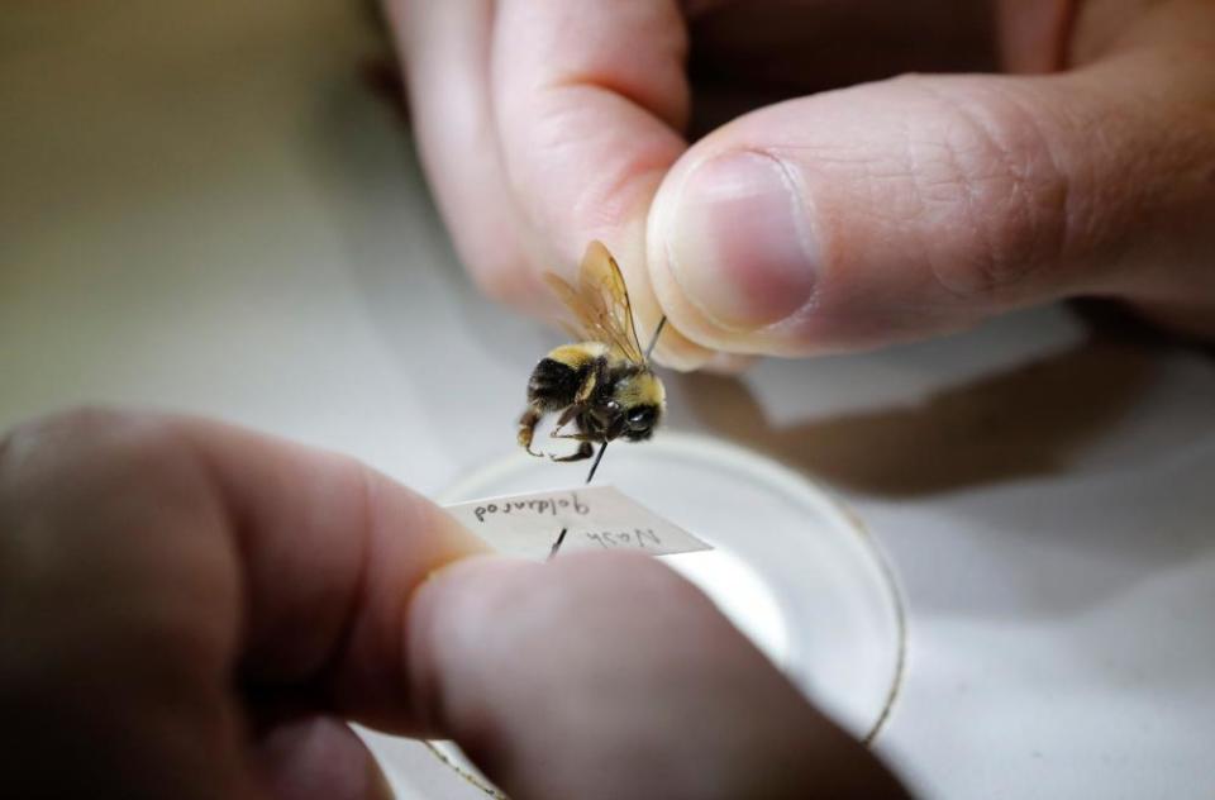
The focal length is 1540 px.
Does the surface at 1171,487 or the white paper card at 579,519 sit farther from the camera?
surface at 1171,487
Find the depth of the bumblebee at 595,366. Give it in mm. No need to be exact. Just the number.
137
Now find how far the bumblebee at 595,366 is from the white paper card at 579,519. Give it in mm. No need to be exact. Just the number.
19
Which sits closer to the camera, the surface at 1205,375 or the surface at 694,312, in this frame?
surface at 694,312
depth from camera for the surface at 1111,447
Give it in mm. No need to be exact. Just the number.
170
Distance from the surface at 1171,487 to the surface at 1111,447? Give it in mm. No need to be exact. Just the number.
8
